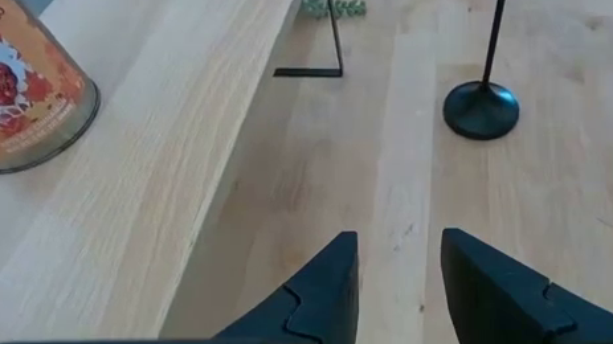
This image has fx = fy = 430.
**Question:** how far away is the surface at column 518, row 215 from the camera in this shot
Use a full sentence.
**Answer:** By my estimate, the surface at column 518, row 215 is 324 mm from the camera.

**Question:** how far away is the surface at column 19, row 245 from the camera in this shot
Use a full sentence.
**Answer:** By my estimate, the surface at column 19, row 245 is 216 mm from the camera.

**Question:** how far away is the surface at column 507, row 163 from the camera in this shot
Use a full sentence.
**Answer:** By my estimate, the surface at column 507, row 163 is 352 mm from the camera.

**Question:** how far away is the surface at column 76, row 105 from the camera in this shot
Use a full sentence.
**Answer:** By my estimate, the surface at column 76, row 105 is 246 mm from the camera.

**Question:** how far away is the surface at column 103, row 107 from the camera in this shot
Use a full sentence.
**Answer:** By my estimate, the surface at column 103, row 107 is 264 mm from the camera.

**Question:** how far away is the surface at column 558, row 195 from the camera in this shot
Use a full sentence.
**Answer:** By my estimate, the surface at column 558, row 195 is 325 mm from the camera.

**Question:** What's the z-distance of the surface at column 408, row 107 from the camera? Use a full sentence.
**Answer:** Measured from the camera, the surface at column 408, row 107 is 411 mm away.

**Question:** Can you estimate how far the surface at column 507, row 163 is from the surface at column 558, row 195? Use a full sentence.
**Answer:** The vector from the surface at column 558, row 195 to the surface at column 507, row 163 has a length of 48 mm.

